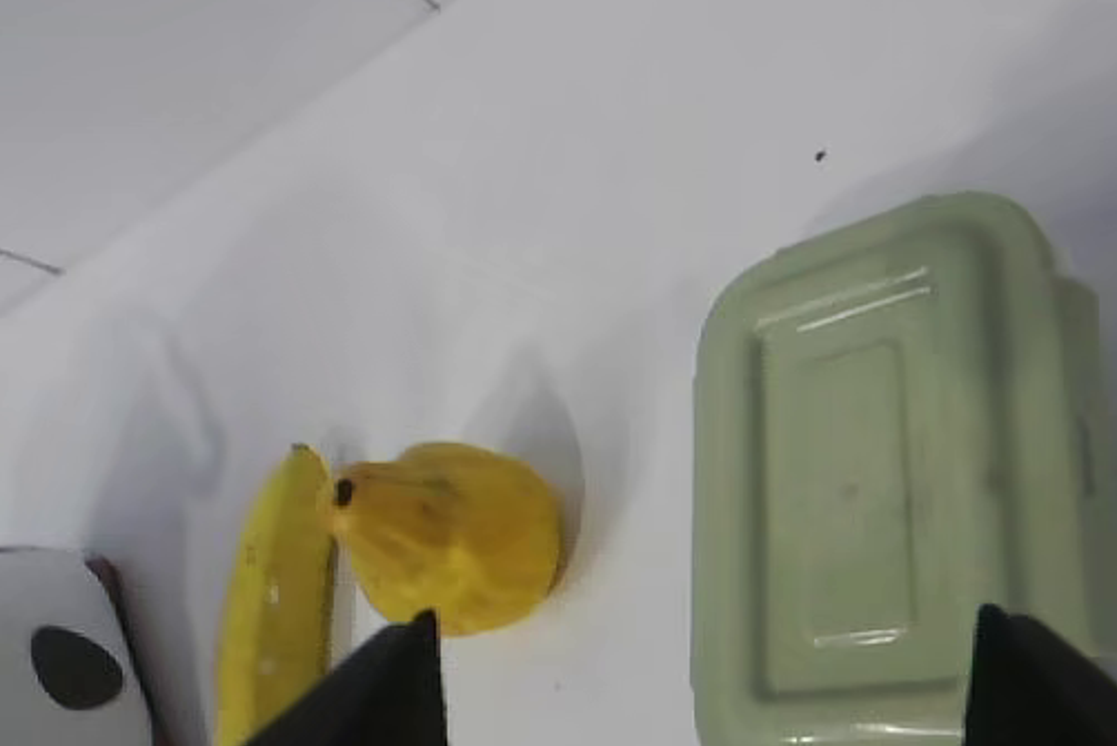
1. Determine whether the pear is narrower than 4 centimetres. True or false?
false
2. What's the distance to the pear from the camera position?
35.4 centimetres
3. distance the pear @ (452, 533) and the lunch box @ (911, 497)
16.7 centimetres
